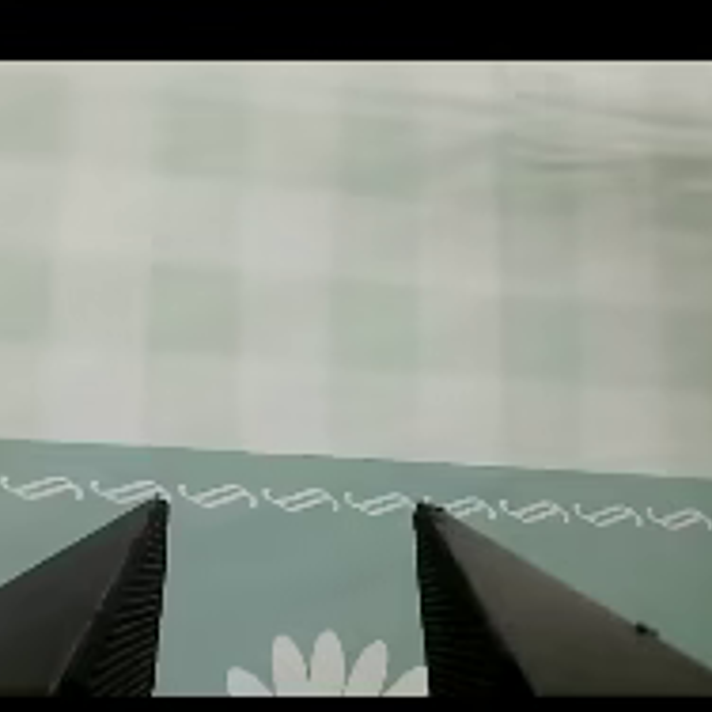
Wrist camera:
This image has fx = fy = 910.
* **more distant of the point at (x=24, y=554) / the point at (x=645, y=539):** point at (x=645, y=539)
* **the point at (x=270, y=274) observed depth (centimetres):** 39.4
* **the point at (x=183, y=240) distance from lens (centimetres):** 38.8
